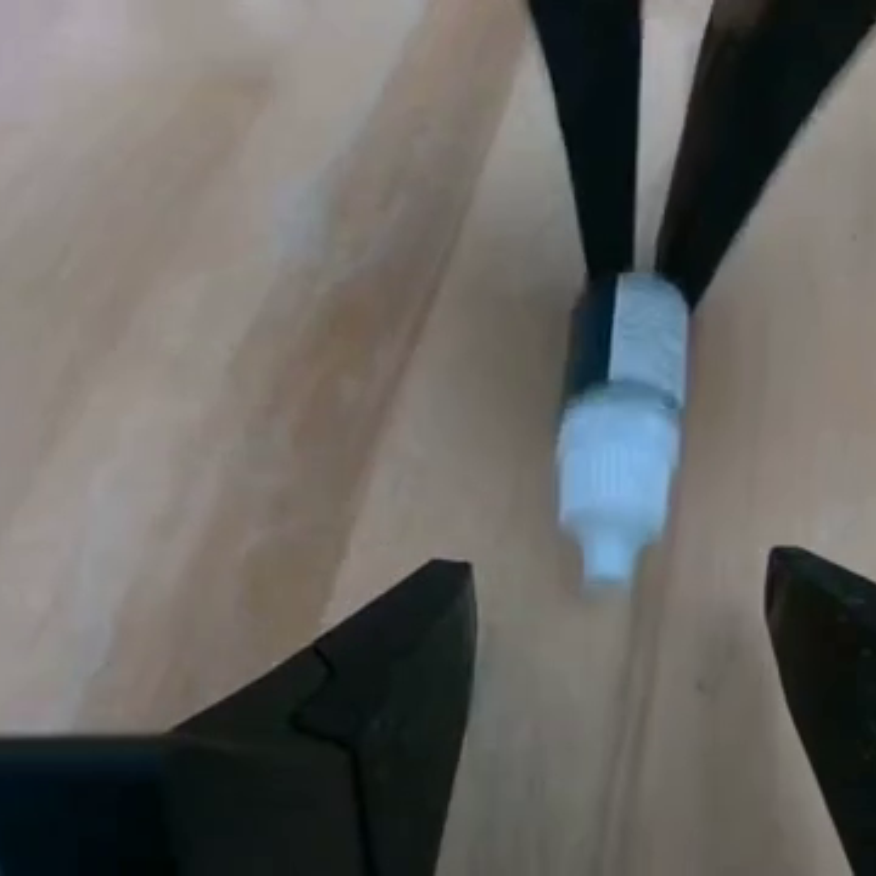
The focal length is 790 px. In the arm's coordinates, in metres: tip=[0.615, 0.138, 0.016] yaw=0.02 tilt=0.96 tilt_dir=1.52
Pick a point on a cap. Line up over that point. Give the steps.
Cap: pixel (611, 463)
Going straight down, the gripper lands at: (619, 588)
Offset right in the image: about -0.003 m
Offset up in the image: about 0.013 m
Image right, in the arm's axes = (cos(yaw), sin(yaw)) = (cos(0.02), sin(0.02)) = (1.000, 0.020)
Image up, in the arm's axes = (-sin(yaw), cos(yaw)) = (-0.020, 1.000)
Move = offset right * image right + offset up * image up = -0.003 * (1.000, 0.020) + 0.013 * (-0.020, 1.000) = (-0.003, 0.013) m
Target = tip + move = (0.615, 0.138) + (-0.003, 0.013) = (0.612, 0.151) m
Length of the move = sqrt((-0.003)^2 + 0.013^2) = 0.013 m
Already lined up (within 0.02 m)? 0.013 < 0.02, so yes
